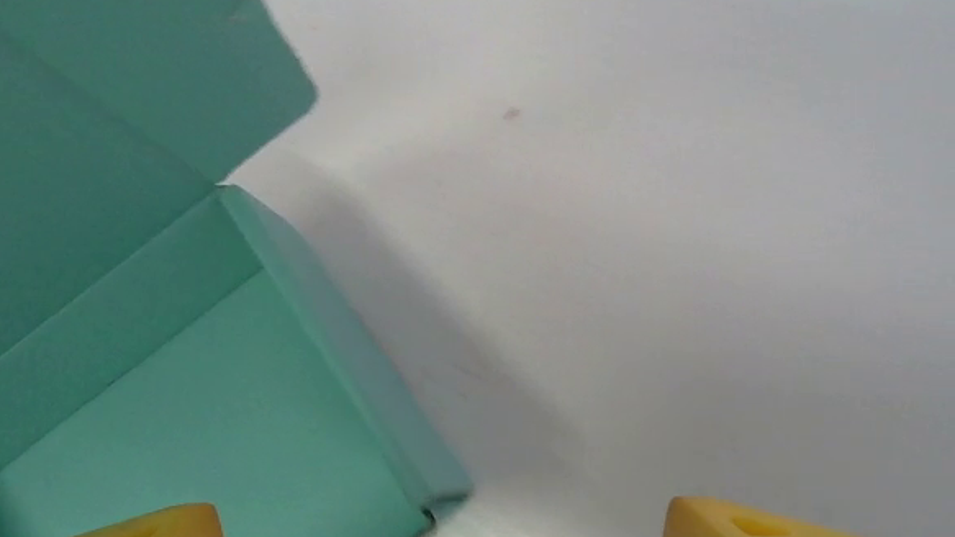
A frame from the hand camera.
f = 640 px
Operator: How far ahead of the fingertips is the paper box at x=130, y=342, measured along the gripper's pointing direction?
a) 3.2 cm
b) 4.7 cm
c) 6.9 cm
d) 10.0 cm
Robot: d
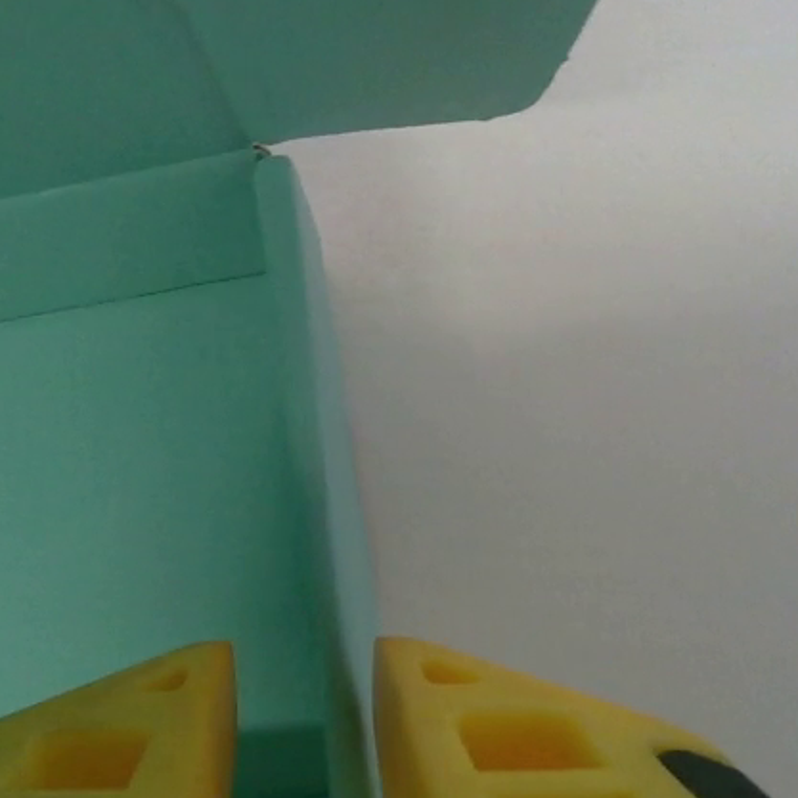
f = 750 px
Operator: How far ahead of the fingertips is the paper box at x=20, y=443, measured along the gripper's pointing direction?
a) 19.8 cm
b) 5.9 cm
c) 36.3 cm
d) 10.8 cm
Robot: b
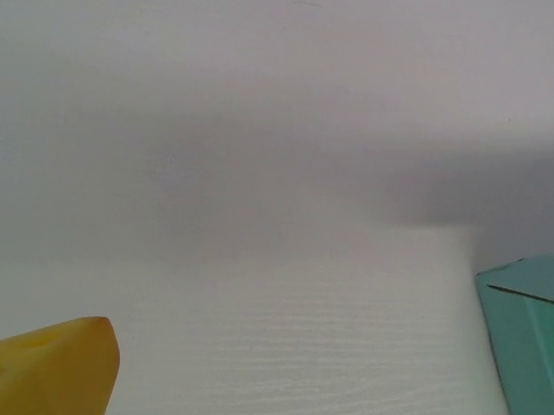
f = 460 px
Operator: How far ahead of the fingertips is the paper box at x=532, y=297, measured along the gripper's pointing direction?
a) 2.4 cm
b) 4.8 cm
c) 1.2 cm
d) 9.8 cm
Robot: d
